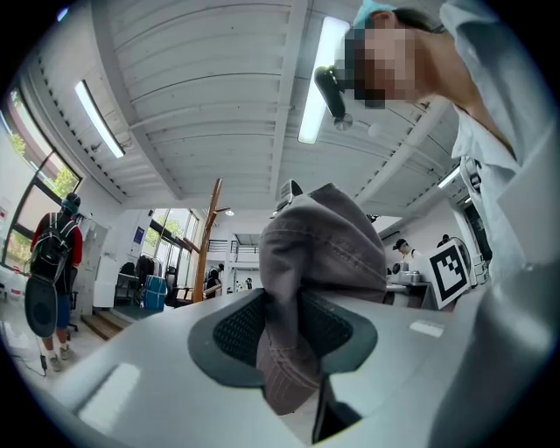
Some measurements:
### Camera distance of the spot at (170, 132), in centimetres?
126.2 cm.

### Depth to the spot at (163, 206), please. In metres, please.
2.288 m.

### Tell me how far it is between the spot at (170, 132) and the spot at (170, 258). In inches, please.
196.4 in.

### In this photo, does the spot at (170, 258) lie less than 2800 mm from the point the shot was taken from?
No.

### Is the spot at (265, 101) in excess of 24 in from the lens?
Yes.

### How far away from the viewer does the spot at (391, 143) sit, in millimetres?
1513 mm.

